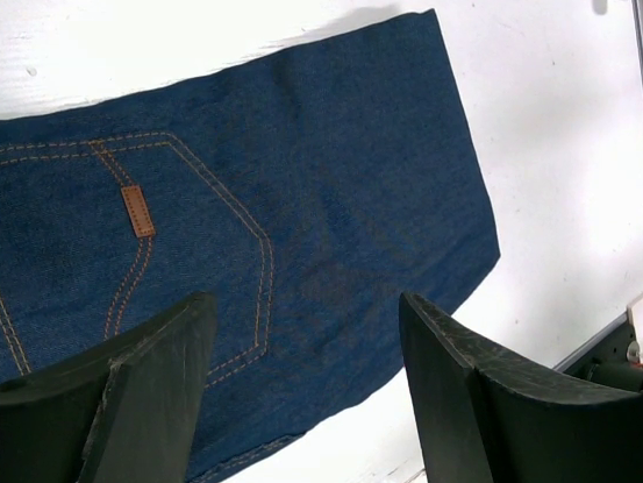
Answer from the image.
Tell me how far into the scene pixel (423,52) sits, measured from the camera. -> Its depth is about 33.7 centimeters.
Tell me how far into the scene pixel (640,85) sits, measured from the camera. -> Its depth is about 56.2 centimeters.
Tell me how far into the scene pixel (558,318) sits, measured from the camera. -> Its depth is about 48.6 centimeters.
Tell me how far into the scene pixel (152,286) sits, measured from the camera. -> Its depth is about 24.1 centimeters.
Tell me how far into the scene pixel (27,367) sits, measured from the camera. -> Its depth is about 20.9 centimeters.
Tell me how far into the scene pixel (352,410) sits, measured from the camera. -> Its depth is about 34.9 centimeters.
